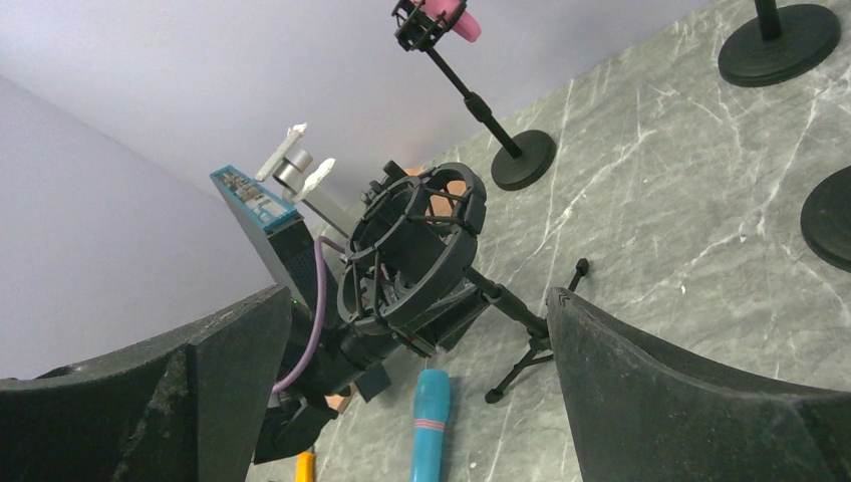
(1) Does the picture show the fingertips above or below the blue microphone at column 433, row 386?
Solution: Above
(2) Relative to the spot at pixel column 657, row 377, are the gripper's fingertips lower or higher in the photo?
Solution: Higher
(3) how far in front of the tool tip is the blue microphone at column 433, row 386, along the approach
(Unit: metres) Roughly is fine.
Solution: About 0.12 m
